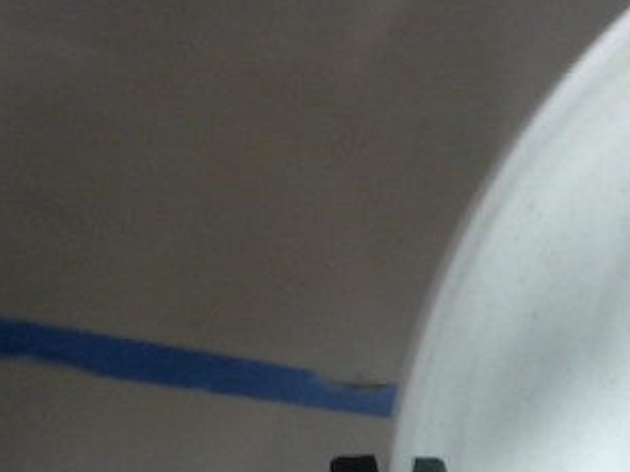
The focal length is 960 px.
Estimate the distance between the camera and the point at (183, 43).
0.204 m
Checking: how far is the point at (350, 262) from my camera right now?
0.228 m
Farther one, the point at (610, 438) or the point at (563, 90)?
The point at (610, 438)
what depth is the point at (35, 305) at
0.205 m
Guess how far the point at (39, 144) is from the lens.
0.198 m
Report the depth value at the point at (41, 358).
0.208 m
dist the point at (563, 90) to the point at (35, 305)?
0.124 m
